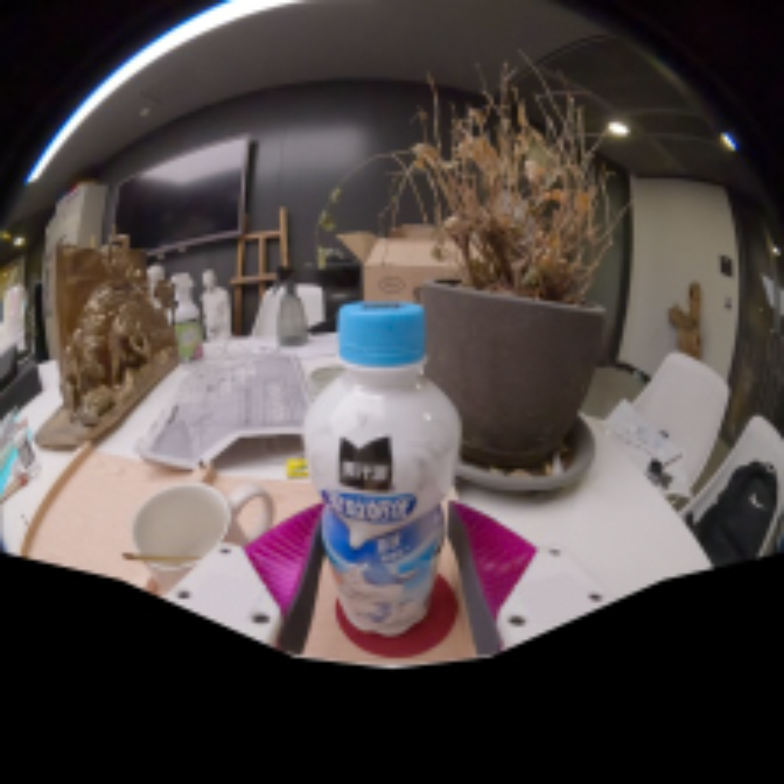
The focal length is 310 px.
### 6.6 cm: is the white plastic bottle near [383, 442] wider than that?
No.

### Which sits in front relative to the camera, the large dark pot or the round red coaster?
round red coaster

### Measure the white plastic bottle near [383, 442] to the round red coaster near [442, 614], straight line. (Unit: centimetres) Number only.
17.6

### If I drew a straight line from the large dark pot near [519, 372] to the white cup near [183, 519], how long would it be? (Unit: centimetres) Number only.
31.7

